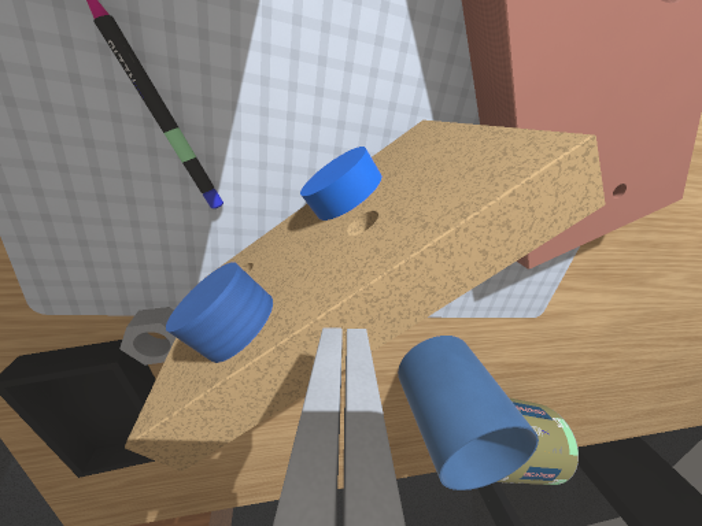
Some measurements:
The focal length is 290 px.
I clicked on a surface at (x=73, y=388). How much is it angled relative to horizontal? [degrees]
0 degrees
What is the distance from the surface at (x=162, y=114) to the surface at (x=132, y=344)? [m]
0.137 meters
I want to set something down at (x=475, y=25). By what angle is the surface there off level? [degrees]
90 degrees
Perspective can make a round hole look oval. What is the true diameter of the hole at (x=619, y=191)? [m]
0.009 meters
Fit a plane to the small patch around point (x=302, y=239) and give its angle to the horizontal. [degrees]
90 degrees
